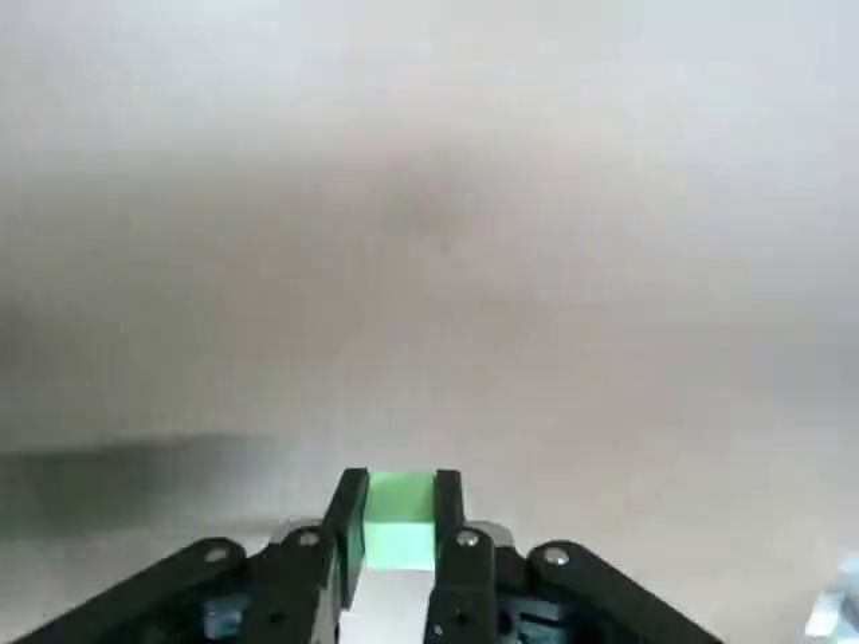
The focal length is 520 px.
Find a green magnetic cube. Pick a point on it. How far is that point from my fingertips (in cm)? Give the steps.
Where the fingertips would meet: at (404, 498), depth ≈ 15.6 cm
Green magnetic cube: at (400, 499), depth ≈ 14.4 cm
Forward = object depth − fingertip depth = 14.4 − 15.6 = -1.2 cm
Right of the fingertips ≈ 0.0 cm
Down from the fingertips ≈ -0.3 cm
Distance = √(forward² + right² + down²) = √((-1.2)² + 0.0² + (-0.3)²) = 1.2 cm
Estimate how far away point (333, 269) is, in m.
0.22
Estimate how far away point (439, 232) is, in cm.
22.0
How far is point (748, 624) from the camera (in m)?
0.35
